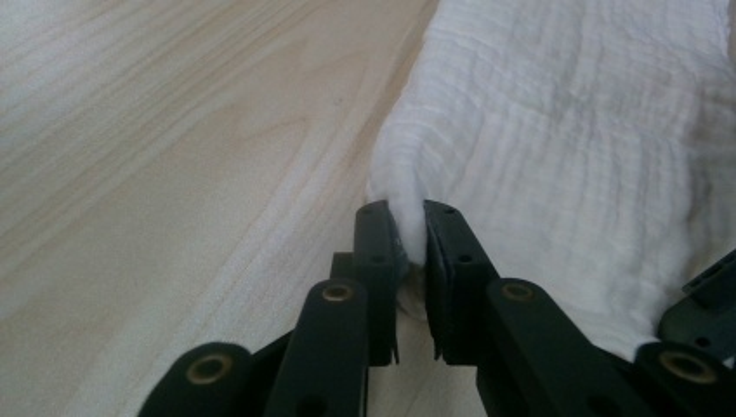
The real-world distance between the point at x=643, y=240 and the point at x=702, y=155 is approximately 66 mm.
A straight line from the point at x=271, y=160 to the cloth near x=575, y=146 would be 104 mm long.
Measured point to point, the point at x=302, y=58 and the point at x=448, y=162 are 73 mm apart.
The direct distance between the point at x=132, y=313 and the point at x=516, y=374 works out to 91 mm.
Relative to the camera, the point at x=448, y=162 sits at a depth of 108 mm.
